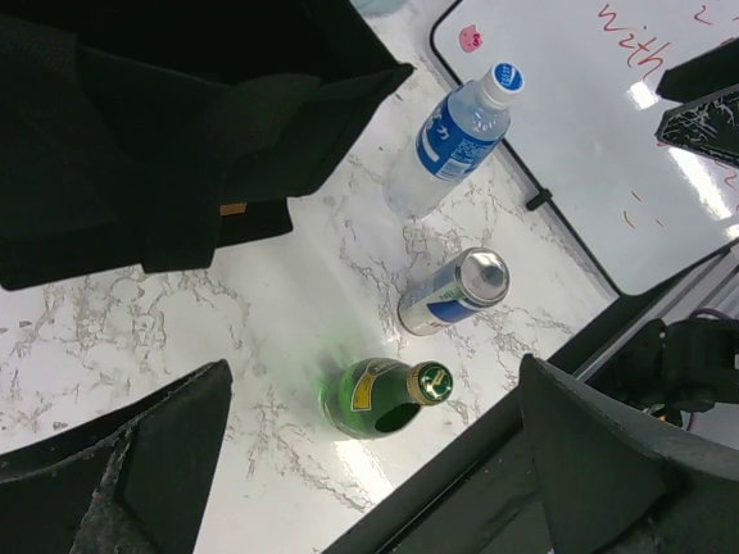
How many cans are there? There is one can.
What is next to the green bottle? A metal can is next to the green bottle.
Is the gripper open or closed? The gripper is open.
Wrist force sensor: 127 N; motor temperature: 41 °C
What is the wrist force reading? The wrist force reading is 127 N.
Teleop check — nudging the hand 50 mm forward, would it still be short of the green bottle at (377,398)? yep
